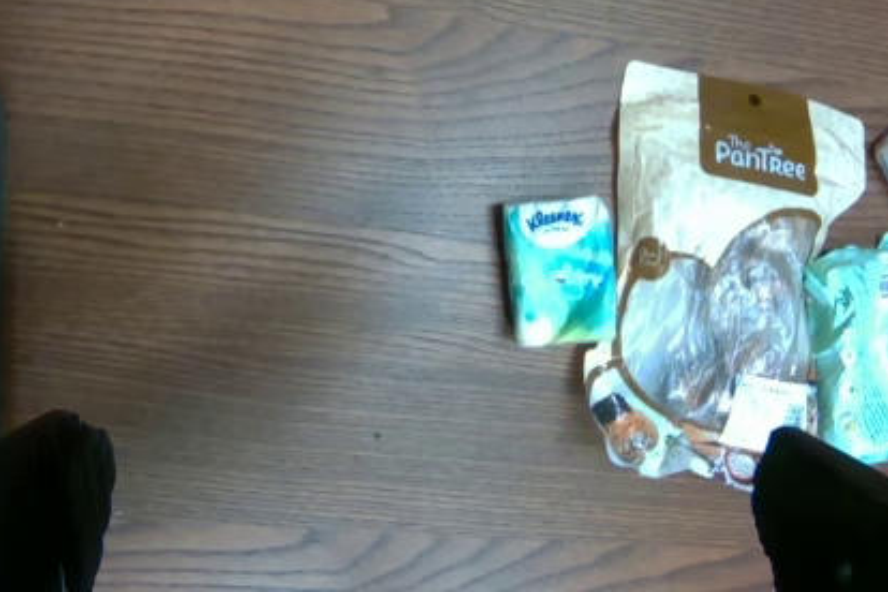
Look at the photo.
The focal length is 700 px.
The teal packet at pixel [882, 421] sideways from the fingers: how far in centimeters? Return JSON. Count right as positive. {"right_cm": 25.5}
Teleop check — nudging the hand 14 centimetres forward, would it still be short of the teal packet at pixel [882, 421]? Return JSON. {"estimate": true}
